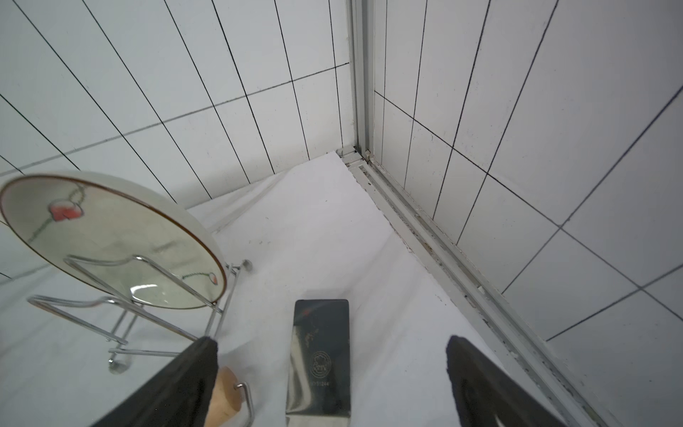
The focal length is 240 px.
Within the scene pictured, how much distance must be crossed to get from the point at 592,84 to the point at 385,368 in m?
0.273

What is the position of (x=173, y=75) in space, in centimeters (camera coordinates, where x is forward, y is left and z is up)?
(32.9, 22.1, 17.9)

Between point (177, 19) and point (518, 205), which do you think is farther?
point (177, 19)

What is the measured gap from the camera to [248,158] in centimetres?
43.8

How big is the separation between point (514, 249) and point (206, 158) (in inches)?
18.34

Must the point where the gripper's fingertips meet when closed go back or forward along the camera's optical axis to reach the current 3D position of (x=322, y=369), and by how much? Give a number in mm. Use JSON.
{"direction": "forward", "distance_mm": 143}

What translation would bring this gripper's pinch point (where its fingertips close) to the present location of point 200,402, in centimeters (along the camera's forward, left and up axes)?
(-1.2, 4.7, -1.1)

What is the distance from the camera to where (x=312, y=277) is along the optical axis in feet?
1.026

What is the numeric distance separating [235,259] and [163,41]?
0.282 metres

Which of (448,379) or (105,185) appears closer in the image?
(105,185)

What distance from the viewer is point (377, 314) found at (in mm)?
271

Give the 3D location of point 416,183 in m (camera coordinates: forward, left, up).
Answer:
(0.397, -0.140, 0.047)

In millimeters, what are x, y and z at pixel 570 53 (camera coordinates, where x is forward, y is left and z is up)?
(172, -173, 108)

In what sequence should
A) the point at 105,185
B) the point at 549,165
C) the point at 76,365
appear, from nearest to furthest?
the point at 105,185, the point at 549,165, the point at 76,365

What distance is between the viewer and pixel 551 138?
20.4 centimetres

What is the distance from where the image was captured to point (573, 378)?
232 mm

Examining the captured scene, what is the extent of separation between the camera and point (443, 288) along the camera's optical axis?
0.940 feet

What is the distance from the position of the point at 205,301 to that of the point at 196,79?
0.287 meters

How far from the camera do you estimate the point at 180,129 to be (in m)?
0.372

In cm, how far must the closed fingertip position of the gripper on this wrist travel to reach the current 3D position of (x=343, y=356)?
17.0

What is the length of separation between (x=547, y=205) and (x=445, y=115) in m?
0.145

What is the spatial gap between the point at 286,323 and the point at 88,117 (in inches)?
14.68

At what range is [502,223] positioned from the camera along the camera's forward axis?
27.8 cm

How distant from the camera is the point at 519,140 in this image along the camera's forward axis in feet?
0.754

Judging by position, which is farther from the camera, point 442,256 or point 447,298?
point 442,256

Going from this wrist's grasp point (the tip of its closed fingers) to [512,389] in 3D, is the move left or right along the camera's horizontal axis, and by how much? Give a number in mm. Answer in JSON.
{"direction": "right", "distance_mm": 50}

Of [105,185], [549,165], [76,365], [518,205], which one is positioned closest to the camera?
[105,185]
